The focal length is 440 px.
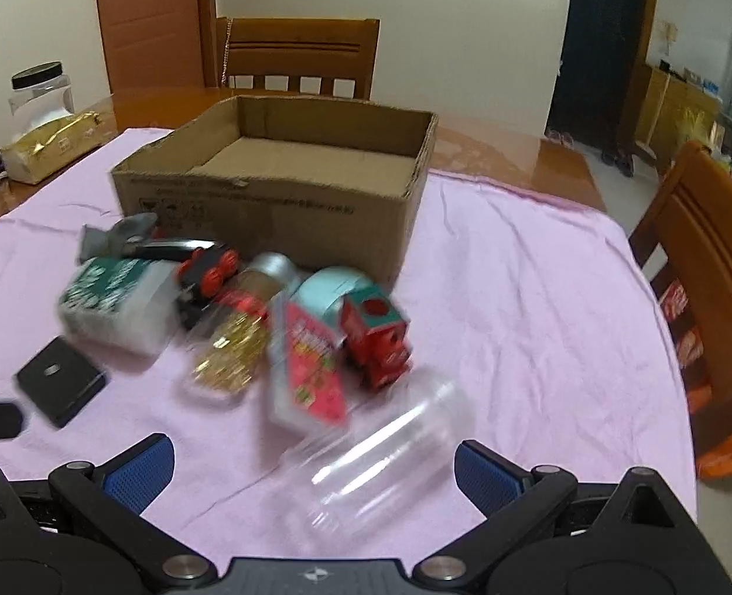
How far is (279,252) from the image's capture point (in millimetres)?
337

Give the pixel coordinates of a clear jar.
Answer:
(378, 454)

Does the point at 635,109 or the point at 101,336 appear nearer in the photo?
the point at 101,336

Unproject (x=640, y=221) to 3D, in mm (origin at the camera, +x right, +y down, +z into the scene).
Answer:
(413, -122, 554)

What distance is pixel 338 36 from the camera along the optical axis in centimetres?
86.9

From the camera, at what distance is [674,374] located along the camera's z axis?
297 mm

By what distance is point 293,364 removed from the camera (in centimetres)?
22.7

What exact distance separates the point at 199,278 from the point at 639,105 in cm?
389.3

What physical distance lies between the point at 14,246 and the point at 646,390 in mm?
610

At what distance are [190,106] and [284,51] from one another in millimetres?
349

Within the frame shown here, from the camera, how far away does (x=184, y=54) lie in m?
1.873

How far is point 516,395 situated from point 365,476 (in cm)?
11.6

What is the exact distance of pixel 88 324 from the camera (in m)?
0.250

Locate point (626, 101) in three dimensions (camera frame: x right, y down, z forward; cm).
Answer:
(232.9, -176.4, 307.0)

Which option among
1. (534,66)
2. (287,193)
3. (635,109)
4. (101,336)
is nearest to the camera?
(101,336)

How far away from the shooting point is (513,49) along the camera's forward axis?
176.1 cm

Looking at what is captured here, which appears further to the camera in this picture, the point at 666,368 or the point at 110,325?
the point at 666,368

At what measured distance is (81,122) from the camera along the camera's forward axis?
50.4cm
